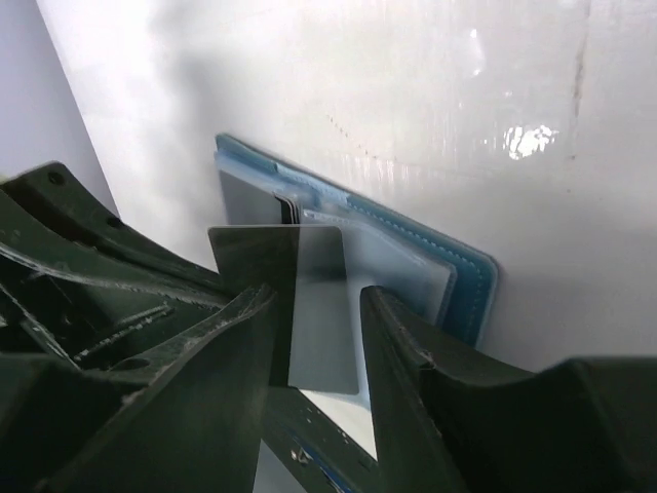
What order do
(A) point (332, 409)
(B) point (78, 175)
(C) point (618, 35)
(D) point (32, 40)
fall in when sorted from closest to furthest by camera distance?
(C) point (618, 35) < (A) point (332, 409) < (D) point (32, 40) < (B) point (78, 175)

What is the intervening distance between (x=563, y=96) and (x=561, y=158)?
13 mm

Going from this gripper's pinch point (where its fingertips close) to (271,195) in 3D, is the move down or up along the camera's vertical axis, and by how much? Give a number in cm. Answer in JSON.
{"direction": "up", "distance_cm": 3.8}

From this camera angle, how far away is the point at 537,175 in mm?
93

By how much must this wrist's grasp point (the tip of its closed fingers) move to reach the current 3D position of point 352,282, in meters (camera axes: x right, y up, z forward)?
(0.011, 0.003, 0.005)

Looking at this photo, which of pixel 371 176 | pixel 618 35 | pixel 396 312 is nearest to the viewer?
pixel 618 35

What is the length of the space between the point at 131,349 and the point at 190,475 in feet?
0.426

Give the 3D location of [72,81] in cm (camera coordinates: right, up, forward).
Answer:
(-28.8, 17.8, 44.3)

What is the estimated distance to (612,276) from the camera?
89 millimetres

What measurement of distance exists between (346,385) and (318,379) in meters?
0.012

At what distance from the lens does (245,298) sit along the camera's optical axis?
12.2 cm

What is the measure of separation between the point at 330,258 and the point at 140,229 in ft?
1.260

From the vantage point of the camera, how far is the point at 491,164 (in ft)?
0.330

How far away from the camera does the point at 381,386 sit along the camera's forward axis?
0.111 meters

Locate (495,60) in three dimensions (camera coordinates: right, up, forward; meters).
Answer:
(0.037, 0.041, 0.090)

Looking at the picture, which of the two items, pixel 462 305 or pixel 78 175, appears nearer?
pixel 462 305

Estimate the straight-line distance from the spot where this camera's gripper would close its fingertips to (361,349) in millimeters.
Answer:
34

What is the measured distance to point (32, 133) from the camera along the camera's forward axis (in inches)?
21.01

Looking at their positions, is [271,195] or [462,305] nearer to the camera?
[462,305]

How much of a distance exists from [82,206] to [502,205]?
0.175 metres

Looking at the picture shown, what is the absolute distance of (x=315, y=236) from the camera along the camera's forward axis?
152 mm

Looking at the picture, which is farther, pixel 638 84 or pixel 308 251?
pixel 308 251

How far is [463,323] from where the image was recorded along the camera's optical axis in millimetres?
124

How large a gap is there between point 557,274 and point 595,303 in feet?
0.033

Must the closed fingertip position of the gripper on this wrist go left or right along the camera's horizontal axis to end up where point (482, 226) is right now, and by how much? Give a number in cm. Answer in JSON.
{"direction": "right", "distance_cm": 4.4}

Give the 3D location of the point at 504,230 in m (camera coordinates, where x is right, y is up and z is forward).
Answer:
(0.045, 0.003, 0.105)

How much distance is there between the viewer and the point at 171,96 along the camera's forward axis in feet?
0.778
